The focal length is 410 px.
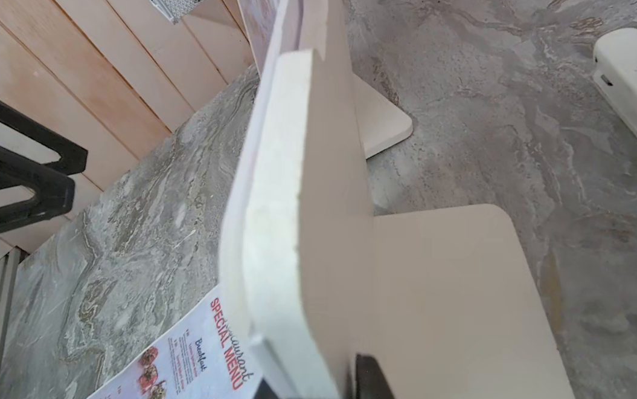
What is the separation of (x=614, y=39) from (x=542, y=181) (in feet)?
0.337

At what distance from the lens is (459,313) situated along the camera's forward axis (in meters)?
0.250

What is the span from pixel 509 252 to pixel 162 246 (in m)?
0.353

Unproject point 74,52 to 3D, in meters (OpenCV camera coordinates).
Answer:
(-0.335, -0.190, 0.543)

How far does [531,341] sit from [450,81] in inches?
9.29

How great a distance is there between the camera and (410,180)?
0.338 m

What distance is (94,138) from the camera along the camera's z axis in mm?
603

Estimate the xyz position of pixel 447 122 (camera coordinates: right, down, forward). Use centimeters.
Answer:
(11.5, -6.5, 35.3)

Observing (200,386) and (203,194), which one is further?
(203,194)

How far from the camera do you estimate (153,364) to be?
1.181 feet

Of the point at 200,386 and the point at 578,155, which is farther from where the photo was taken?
the point at 200,386

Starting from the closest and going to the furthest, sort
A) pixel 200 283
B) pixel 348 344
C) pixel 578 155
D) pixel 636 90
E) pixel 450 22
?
1. pixel 348 344
2. pixel 636 90
3. pixel 578 155
4. pixel 200 283
5. pixel 450 22

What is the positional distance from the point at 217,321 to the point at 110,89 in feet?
1.315

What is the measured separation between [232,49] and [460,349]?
541 millimetres

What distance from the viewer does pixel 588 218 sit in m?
0.250

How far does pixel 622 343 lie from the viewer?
0.211 meters

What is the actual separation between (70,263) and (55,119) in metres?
0.193

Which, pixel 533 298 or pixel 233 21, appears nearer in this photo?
pixel 533 298

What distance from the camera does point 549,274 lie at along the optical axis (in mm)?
245

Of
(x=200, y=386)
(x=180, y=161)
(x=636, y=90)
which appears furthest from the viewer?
(x=180, y=161)

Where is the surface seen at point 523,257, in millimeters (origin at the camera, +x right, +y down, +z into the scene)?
(128, 32, 256)

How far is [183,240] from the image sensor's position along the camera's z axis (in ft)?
1.454

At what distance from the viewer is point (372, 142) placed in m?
0.378
